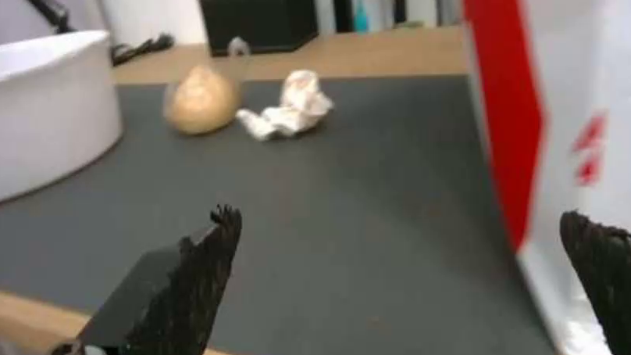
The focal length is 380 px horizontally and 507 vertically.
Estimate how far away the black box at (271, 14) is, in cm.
75.7
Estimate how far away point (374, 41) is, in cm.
67.5
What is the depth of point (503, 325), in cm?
19.9
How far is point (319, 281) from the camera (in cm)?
23.9
